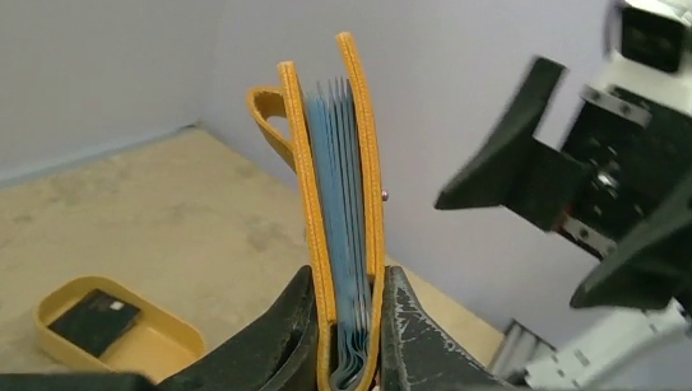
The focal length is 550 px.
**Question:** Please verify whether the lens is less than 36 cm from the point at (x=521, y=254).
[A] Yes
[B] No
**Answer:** [B] No

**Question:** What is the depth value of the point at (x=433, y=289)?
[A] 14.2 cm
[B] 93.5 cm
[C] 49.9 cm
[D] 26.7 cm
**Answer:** [B] 93.5 cm

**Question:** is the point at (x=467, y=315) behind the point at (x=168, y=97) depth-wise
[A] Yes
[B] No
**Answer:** [B] No

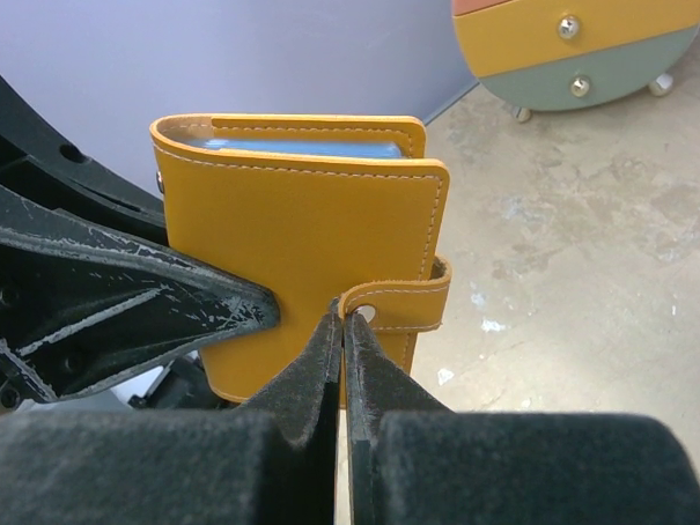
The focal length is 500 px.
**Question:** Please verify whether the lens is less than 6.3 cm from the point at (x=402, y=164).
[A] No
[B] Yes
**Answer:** [A] No

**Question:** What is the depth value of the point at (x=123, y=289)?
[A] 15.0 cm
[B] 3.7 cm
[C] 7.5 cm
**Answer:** [A] 15.0 cm

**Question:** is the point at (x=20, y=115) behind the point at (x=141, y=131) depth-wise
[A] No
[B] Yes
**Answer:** [A] No

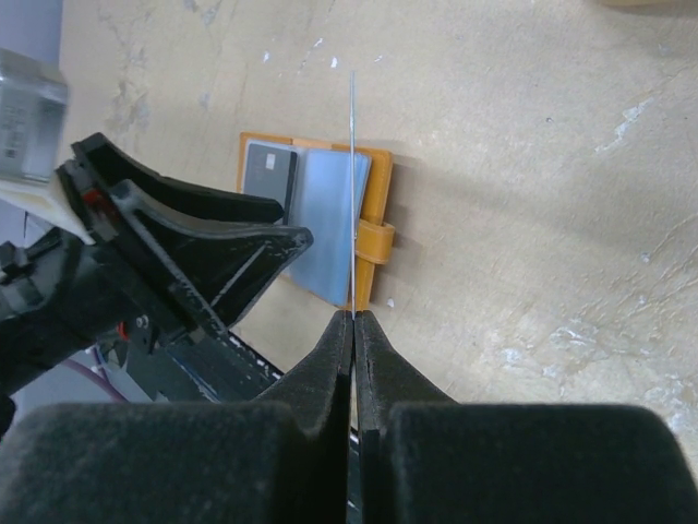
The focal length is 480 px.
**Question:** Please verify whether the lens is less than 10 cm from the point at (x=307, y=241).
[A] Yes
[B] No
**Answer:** [B] No

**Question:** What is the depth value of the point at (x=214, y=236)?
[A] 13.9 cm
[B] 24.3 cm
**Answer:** [B] 24.3 cm

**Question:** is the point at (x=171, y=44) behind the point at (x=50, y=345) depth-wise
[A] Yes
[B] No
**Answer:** [A] Yes

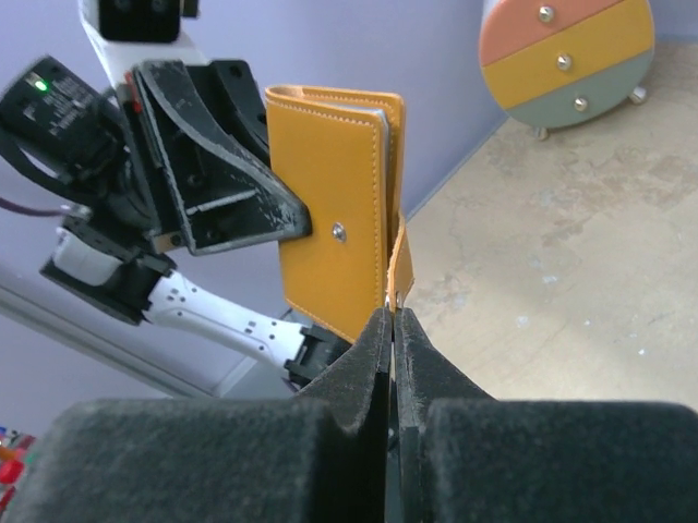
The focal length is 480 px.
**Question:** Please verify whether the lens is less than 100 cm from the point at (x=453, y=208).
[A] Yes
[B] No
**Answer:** [A] Yes

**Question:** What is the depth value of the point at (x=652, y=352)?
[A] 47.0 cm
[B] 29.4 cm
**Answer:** [A] 47.0 cm

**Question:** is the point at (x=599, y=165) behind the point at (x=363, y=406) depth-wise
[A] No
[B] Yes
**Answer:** [B] Yes

